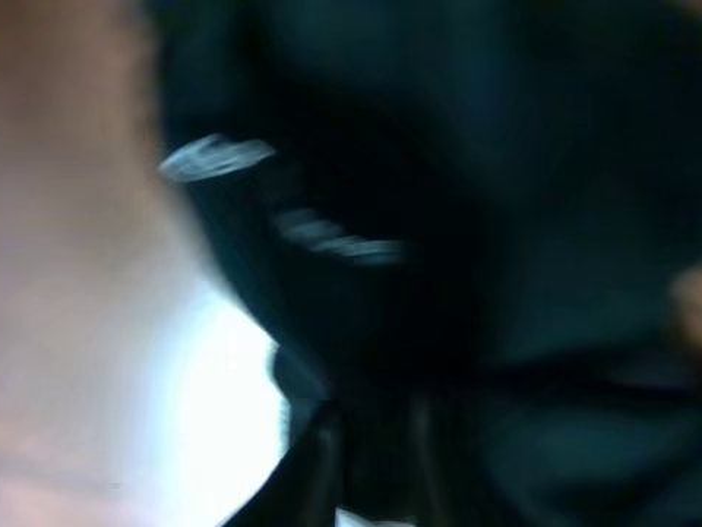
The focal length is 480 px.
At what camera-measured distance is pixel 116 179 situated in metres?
0.243

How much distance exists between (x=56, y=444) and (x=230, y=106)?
22.2 centimetres

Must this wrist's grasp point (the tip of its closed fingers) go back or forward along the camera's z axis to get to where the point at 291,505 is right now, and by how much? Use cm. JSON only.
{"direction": "back", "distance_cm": 3.7}

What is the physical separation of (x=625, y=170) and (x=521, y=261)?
2.19 inches

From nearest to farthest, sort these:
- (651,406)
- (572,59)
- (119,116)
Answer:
(572,59) < (651,406) < (119,116)

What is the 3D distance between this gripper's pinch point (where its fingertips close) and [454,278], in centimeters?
12.7

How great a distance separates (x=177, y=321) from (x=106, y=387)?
6.2 centimetres

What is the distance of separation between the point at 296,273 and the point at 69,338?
14.1cm

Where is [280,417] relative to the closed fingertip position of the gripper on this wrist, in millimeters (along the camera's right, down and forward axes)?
(-40, 45, 151)

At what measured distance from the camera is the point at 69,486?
0.939 feet

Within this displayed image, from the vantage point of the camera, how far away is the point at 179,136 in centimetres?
22.8

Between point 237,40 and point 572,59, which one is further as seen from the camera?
point 237,40

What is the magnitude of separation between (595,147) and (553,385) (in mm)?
106

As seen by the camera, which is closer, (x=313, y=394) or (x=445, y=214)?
(x=445, y=214)

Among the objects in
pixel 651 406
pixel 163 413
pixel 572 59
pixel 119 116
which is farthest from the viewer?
pixel 163 413

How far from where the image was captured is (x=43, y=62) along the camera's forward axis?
24.1 centimetres

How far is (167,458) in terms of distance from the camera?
0.874 feet

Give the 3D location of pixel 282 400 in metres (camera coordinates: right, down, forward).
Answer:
(-0.034, 0.070, 0.243)

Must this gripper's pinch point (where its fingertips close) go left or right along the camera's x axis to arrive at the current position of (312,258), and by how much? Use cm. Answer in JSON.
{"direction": "left", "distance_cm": 2.2}

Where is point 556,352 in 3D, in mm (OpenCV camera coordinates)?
(93, 40, 210)

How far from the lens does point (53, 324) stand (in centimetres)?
26.8

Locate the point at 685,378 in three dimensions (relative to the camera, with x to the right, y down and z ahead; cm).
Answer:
(14.6, 5.0, 19.9)

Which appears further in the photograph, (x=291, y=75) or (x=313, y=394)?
(x=313, y=394)

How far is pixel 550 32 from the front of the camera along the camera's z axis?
0.603ft

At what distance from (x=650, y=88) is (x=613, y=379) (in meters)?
0.124

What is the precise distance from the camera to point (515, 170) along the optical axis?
0.197 metres

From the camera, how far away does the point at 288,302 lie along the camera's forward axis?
0.227 metres
